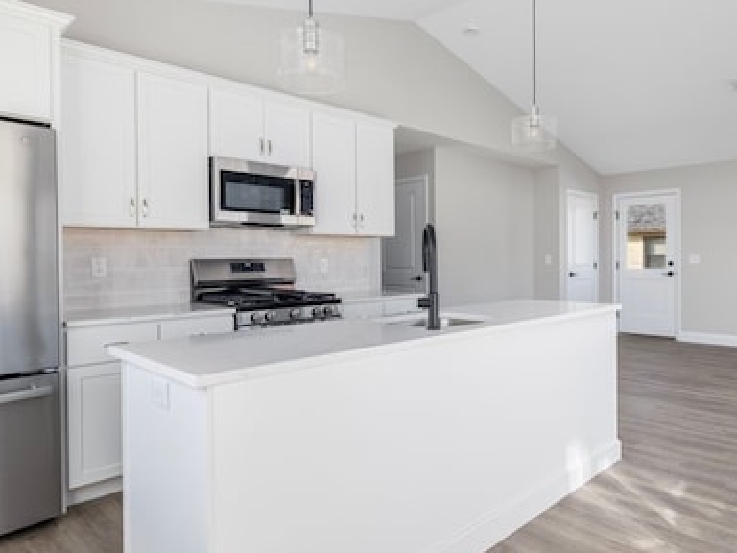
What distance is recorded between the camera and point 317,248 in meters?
4.61

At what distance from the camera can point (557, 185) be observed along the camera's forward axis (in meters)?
7.02

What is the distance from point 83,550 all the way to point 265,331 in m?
1.27

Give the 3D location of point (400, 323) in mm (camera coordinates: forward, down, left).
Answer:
(2476, 207, -149)

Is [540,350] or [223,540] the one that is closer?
[223,540]

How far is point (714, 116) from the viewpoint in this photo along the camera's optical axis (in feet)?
18.9

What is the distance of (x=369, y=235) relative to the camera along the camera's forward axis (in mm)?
4663

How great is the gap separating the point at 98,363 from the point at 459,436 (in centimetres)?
186

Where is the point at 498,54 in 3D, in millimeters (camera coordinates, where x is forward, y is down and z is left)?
(5433, -2199, -1299)

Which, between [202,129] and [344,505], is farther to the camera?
[202,129]

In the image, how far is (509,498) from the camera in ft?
8.04

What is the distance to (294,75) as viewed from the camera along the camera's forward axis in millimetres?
2389

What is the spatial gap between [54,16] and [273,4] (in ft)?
5.53

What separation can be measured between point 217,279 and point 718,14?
4.44m

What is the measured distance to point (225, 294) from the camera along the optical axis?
12.7 ft

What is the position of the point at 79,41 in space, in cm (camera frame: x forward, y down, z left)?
(335, -134, 162)

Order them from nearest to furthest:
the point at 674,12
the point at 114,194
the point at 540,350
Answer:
1. the point at 540,350
2. the point at 114,194
3. the point at 674,12

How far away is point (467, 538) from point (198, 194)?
2534 mm

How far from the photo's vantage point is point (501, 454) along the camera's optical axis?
241 centimetres

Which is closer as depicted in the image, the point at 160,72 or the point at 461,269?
the point at 160,72

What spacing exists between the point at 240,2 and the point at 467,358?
9.99 ft

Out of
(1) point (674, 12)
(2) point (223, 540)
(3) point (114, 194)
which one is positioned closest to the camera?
(2) point (223, 540)

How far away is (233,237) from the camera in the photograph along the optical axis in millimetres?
4056
